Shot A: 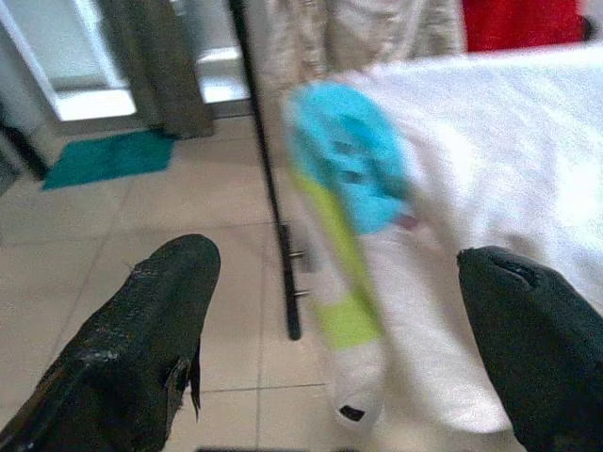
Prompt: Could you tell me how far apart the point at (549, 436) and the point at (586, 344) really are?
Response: 2.0 cm

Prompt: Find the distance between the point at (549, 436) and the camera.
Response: It's roughly 6.8 cm from the lens.

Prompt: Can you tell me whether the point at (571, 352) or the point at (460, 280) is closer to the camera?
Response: The point at (571, 352) is in front.

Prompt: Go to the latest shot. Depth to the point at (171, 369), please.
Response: 6.8 cm, roughly.

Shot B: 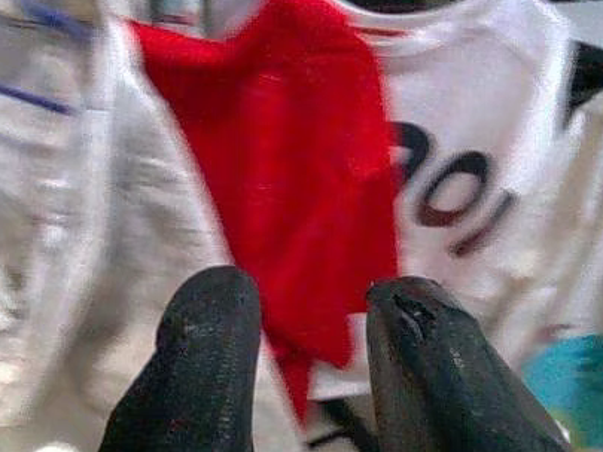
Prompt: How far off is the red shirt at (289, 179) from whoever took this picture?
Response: The camera is 47.8 cm from the red shirt at (289, 179).

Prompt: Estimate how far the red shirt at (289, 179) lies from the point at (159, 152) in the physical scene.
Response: Roughly 13.9 cm.

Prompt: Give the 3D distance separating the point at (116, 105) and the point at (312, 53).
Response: Around 15.5 cm, point to point.

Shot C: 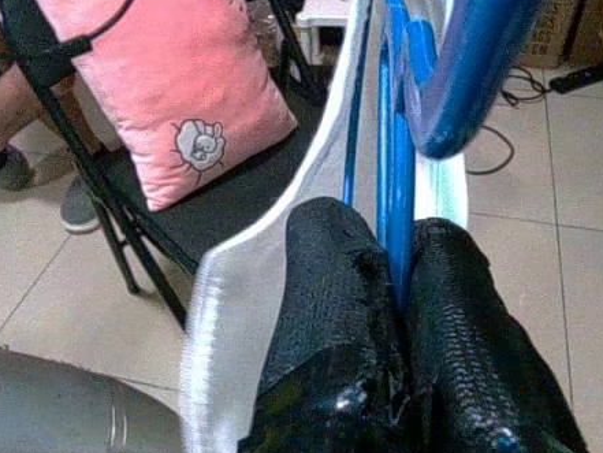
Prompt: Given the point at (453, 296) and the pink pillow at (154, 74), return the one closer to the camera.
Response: The point at (453, 296) is in front.

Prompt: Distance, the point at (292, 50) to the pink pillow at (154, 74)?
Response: I'd say 35.3 cm.

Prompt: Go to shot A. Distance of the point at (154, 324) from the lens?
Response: It's about 6.3 cm away.

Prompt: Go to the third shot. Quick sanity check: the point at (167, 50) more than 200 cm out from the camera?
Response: Nope.

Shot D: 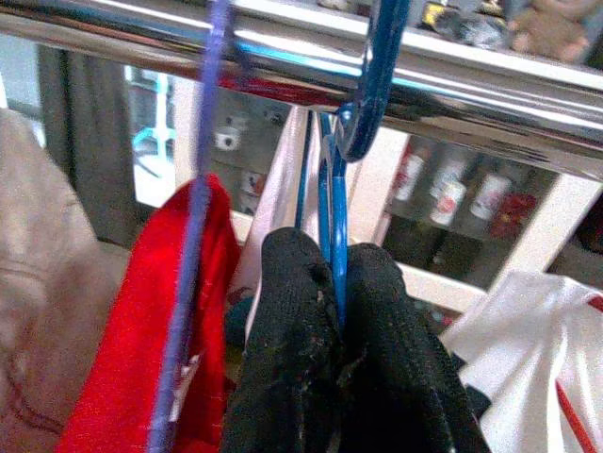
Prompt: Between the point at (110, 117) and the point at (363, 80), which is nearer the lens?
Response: The point at (363, 80) is closer.

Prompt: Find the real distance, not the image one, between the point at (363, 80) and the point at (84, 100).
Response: About 112.6 cm.

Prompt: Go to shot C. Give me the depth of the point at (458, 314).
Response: That's 6.6 cm.

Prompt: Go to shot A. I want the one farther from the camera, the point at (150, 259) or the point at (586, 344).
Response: The point at (150, 259) is further away.

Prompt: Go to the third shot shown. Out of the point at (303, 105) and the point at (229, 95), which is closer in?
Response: The point at (229, 95) is closest.

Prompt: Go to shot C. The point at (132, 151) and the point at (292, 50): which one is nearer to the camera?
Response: It looks like the point at (132, 151) is nearer.

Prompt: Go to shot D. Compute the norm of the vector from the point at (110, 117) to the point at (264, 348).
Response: That's roughly 120.7 cm.

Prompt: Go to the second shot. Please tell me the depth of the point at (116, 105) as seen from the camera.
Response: It's roughly 34.9 cm from the lens.

